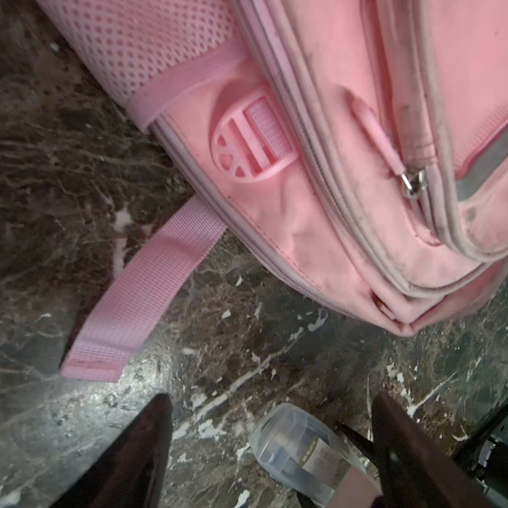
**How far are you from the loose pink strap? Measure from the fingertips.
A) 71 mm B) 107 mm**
A)

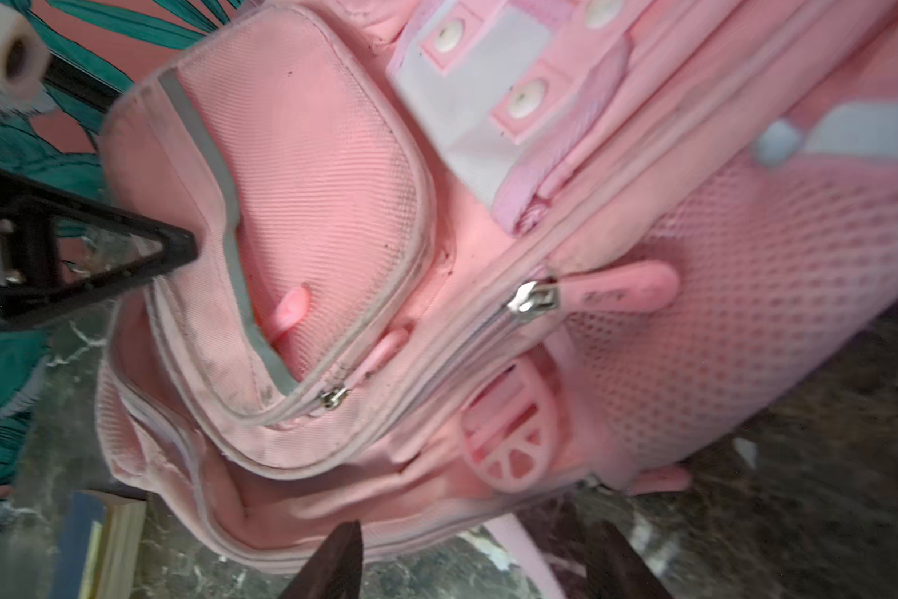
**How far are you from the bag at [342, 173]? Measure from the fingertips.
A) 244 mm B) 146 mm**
B)

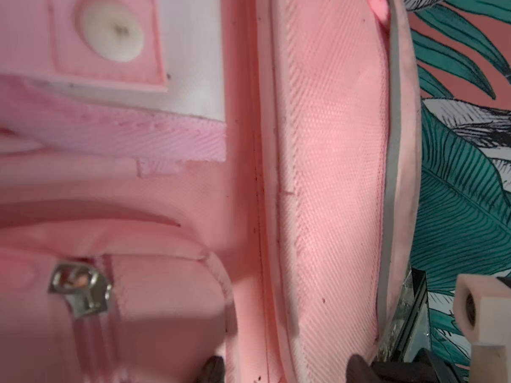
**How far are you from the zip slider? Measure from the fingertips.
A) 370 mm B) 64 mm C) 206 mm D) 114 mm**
B)

